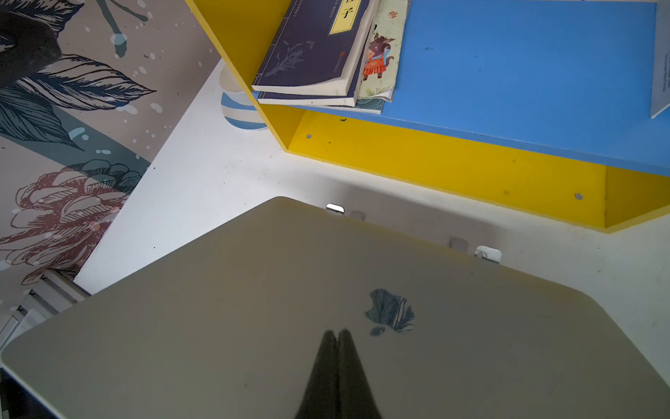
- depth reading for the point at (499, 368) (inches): 5.1
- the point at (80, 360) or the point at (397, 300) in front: point at (80, 360)
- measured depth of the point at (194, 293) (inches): 5.7
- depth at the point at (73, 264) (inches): 20.7
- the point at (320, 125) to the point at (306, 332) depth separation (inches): 13.1
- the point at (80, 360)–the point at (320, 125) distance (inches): 16.7
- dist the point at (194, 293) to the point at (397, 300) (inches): 5.0
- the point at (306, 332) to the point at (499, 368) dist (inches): 4.2
